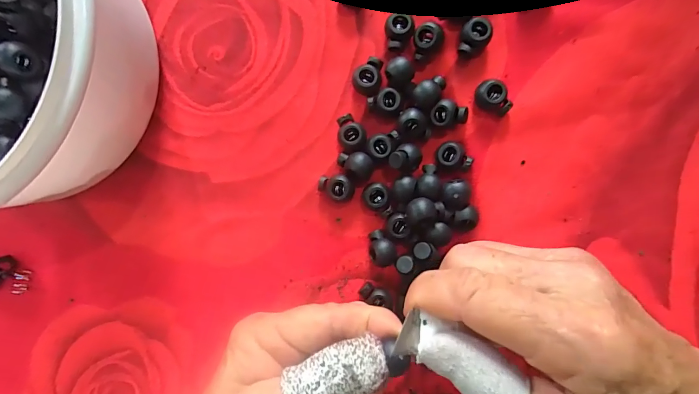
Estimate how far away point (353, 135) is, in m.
0.189
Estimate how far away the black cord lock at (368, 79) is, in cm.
19.3
